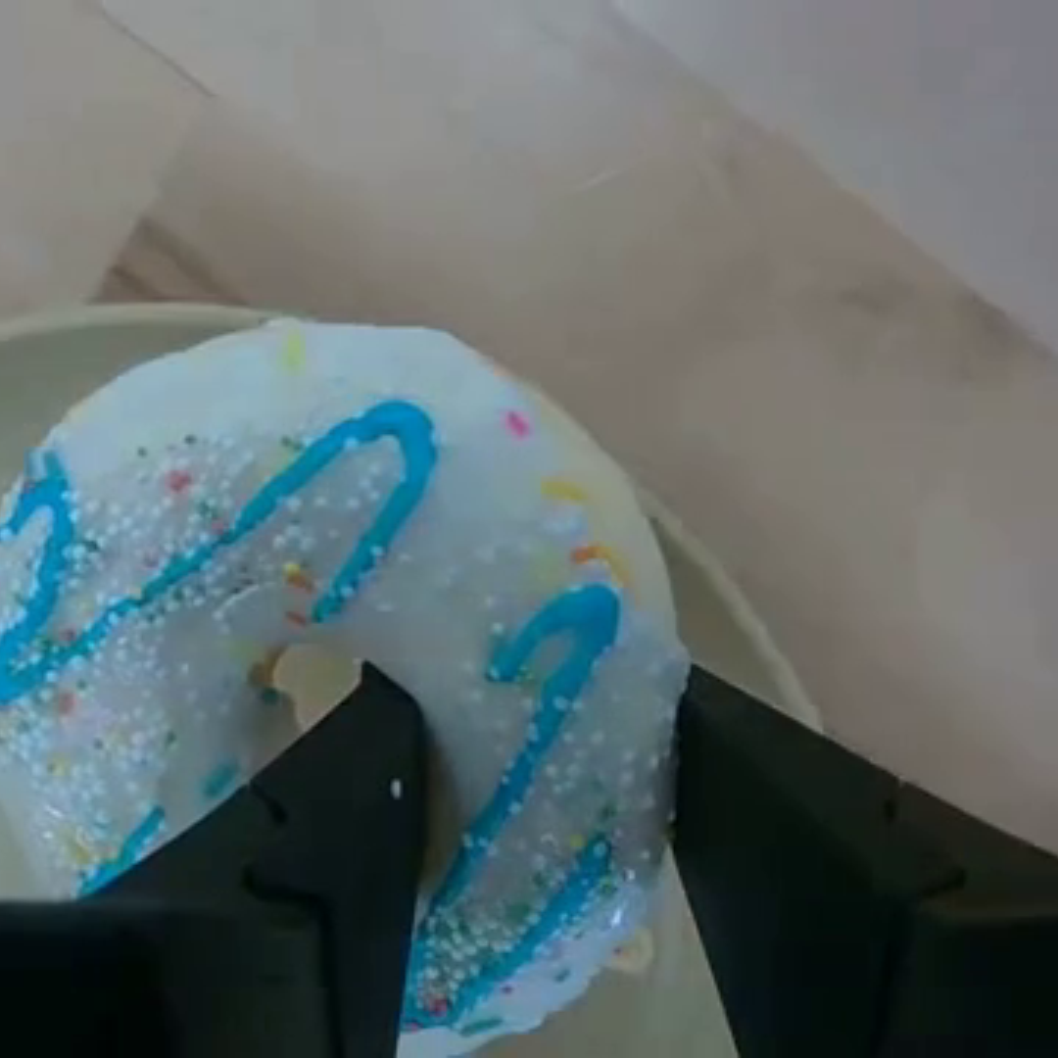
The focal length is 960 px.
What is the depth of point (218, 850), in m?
0.065
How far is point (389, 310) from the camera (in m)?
0.147
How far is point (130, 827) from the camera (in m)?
0.097
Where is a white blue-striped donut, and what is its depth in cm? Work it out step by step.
Location: (312, 486)
Edge pixels: (4, 500), (669, 807)
Span in the image = √((669 − 4)² + (807 − 500)²) = 732 px
Physical span ≈ 7.2 cm
Distance from the camera = focal length × physical span ÷ span in the image = 960 × 7.2 ÷ 732 = 9.4 cm
